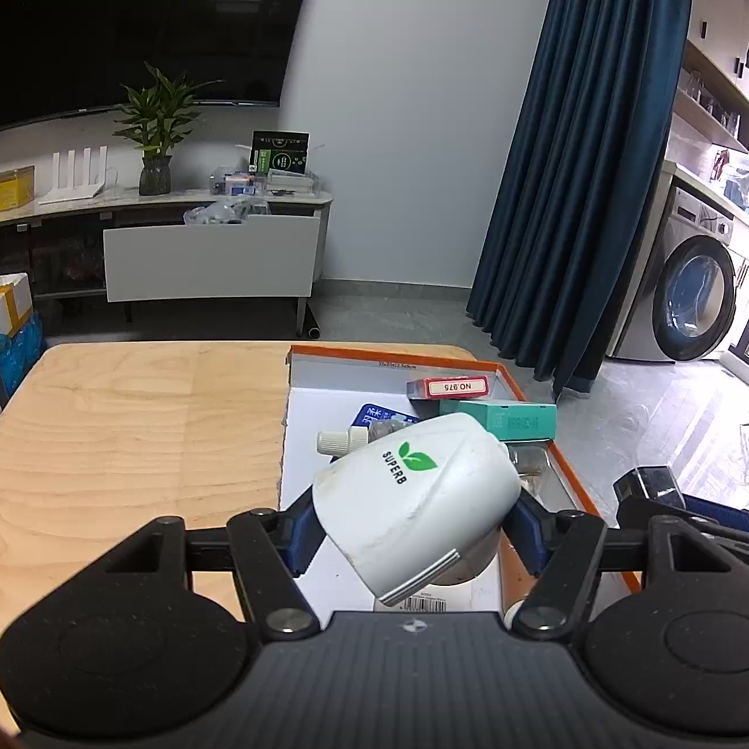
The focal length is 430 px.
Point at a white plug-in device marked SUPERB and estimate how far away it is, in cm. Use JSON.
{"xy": [413, 501], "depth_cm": 11.3}
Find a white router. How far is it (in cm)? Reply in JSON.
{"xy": [75, 193], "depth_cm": 95.7}
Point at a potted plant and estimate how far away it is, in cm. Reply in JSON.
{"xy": [157, 133], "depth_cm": 91.8}
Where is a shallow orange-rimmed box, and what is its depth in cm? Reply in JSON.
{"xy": [564, 470], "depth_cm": 34.4}
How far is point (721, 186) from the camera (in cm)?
201.3
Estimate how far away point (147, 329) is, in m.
1.200
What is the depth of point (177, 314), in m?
1.313
